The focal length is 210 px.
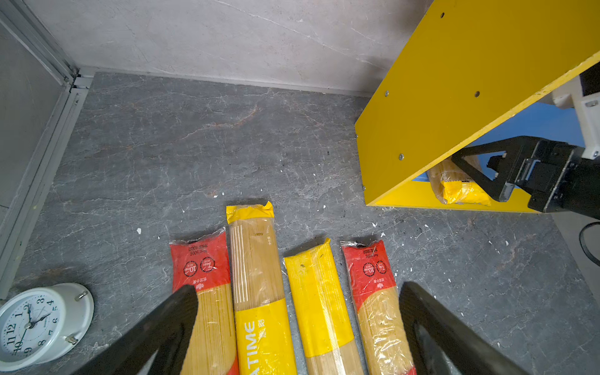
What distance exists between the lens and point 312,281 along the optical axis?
35.1cm

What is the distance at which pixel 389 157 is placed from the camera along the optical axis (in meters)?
0.38

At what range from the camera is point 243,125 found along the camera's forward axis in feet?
1.55

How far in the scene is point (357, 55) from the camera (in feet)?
1.67

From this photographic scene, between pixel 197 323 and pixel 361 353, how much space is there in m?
0.26

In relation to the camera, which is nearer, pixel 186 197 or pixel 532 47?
pixel 532 47

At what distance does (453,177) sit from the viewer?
30.1cm

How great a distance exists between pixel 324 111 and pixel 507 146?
14.43 inches

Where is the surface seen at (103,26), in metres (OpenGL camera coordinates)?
(-0.383, 0.275, -0.408)

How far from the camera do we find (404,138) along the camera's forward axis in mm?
340

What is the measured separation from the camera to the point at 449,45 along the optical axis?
26.5cm

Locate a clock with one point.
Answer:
(35, 327)

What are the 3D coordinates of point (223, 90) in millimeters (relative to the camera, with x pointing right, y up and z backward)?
(-180, 192, -497)

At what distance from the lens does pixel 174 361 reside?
8.0 centimetres

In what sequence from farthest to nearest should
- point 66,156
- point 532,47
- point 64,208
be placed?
1. point 66,156
2. point 64,208
3. point 532,47

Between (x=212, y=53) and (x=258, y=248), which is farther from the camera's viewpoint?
(x=212, y=53)

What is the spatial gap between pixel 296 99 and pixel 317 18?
162 millimetres

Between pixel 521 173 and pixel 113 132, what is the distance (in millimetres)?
630
